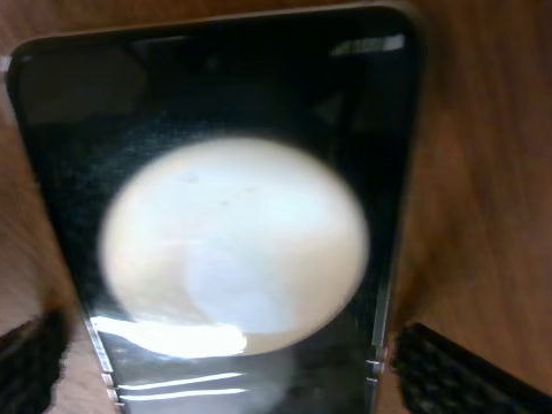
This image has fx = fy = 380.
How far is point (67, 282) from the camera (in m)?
0.094
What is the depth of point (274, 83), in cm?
7.3
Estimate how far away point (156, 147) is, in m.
0.078
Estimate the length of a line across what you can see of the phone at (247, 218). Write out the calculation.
True size ≈ 8.0 cm
Endpoints: (57, 236), (400, 204)
Size in pixels = √((400 − 57)² + (236 − 204)²) = 344 px
